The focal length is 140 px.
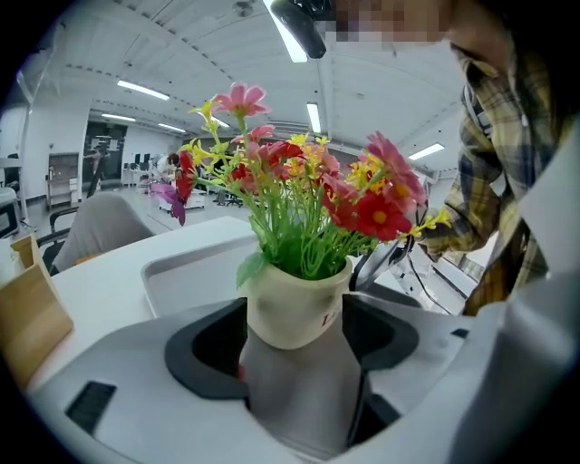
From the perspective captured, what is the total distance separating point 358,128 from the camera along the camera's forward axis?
2914mm

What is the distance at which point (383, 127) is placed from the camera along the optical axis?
2435 mm

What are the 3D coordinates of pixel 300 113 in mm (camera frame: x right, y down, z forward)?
(256, -3171, 3030)

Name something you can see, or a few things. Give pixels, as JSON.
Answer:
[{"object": "cream pot", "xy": [294, 304]}]

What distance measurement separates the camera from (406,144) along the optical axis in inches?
100.31

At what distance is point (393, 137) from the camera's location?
264.6 centimetres

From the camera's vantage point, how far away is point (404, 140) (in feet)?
8.254

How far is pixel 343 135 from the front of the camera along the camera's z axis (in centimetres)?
362.3

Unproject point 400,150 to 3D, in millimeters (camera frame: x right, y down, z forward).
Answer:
(3110, -2290, 2962)

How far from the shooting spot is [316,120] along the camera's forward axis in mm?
2640

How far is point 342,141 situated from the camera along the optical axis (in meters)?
3.998
